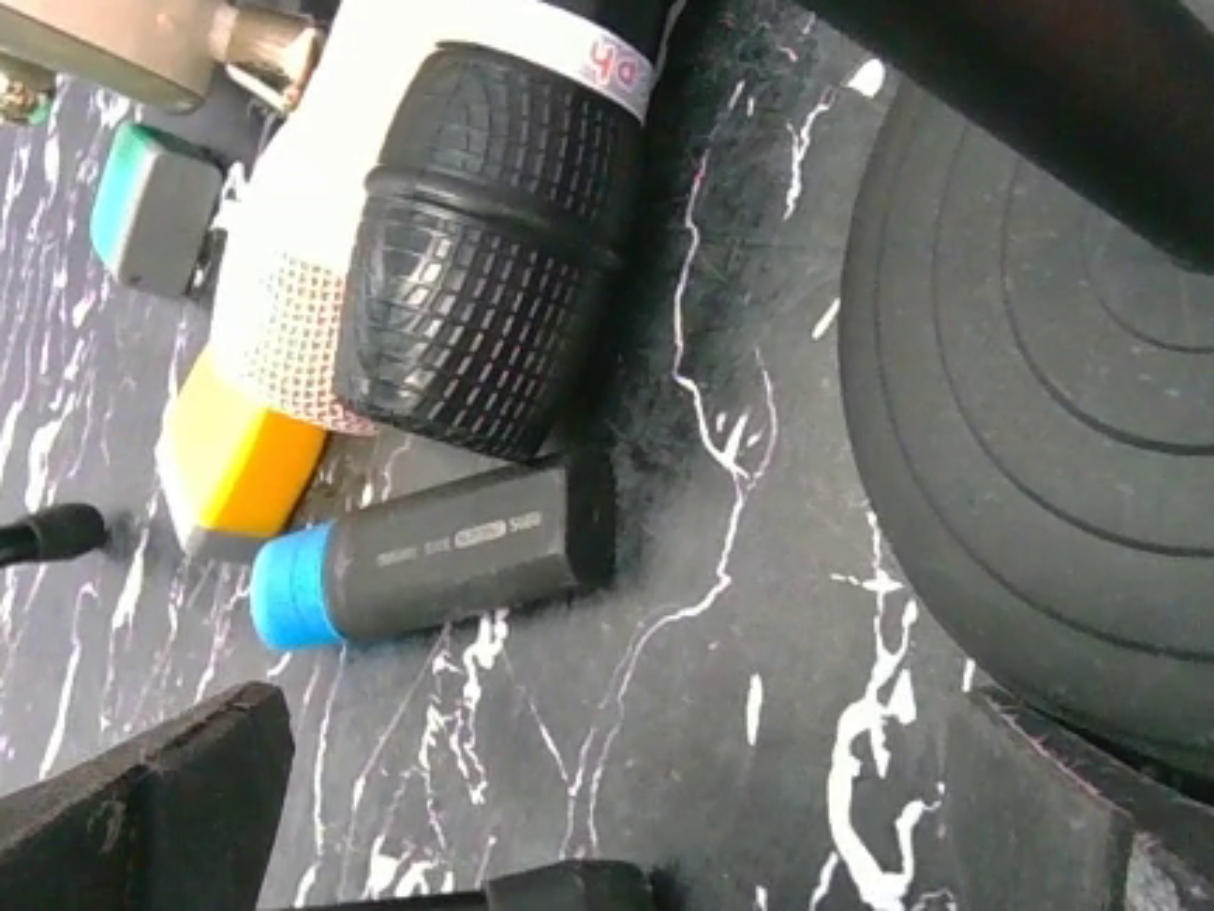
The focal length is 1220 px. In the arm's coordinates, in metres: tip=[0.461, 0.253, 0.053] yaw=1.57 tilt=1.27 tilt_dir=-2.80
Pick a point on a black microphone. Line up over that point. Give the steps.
Black microphone: pixel (507, 189)
Going straight down, the gripper lands at: (806, 731)
Gap right in the image: about -0.025 m
Gap up in the image: about 0.083 m
Image right, in the arm's axes = (cos(yaw), sin(yaw)) = (cos(1.57), sin(1.57)) = (0.001, 1.000)
Image up, in the arm's axes = (-sin(yaw), cos(yaw)) = (-1.000, 0.001)
Move = gap right * image right + gap up * image up = -0.025 * (0.001, 1.000) + 0.083 * (-1.000, 0.001) = (-0.083, -0.025) m
Goal = tip + move = (0.461, 0.253) + (-0.083, -0.025) = (0.378, 0.228) m
Length of the move = sqrt((-0.083)^2 + (-0.025)^2) = 0.087 m
Lined up already (within 0.02 m)? 0.087 >= 0.02, so no
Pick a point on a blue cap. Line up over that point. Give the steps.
Blue cap: pixel (293, 589)
Going straight down, the gripper lands at: (806, 731)
Gap right in the image: about -0.124 m
Gap up in the image: about 0.040 m
Image right, in the arm's axes = (cos(yaw), sin(yaw)) = (cos(1.57), sin(1.57)) = (0.001, 1.000)
Image up, in the arm's axes = (-sin(yaw), cos(yaw)) = (-1.000, 0.001)
Move = gap right * image right + gap up * image up = -0.124 * (0.001, 1.000) + 0.040 * (-1.000, 0.001) = (-0.040, -0.124) m
Goal = tip + move = (0.461, 0.253) + (-0.040, -0.124) = (0.421, 0.129) m
Length of the move = sqrt((-0.040)^2 + (-0.124)^2) = 0.130 m
Lined up already (within 0.02 m)? 0.130 >= 0.02, so no
